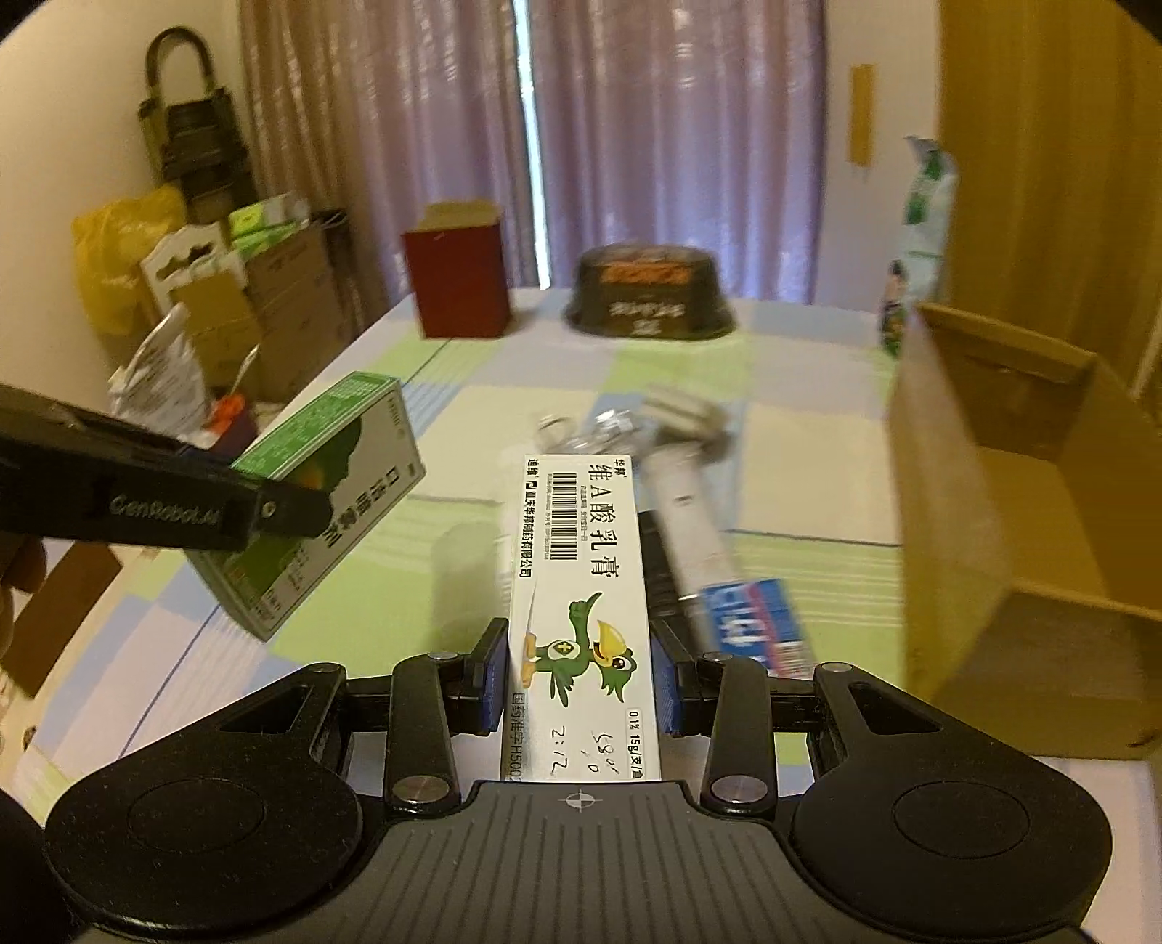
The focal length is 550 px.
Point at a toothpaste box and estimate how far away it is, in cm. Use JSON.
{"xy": [579, 719], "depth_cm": 11.8}
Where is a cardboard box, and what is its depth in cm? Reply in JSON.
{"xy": [1026, 460], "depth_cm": 40.0}
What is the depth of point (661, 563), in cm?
33.4
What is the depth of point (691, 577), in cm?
32.9
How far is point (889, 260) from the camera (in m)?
0.741
